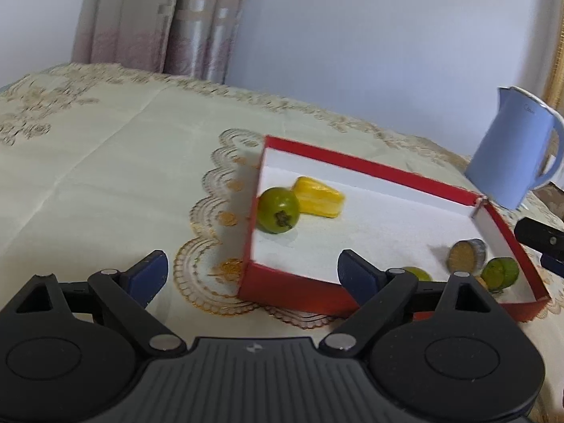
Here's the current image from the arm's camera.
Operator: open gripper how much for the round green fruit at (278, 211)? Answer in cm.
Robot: 3.3
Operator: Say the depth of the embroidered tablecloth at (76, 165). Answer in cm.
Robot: 24.0
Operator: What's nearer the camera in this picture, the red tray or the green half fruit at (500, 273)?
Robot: green half fruit
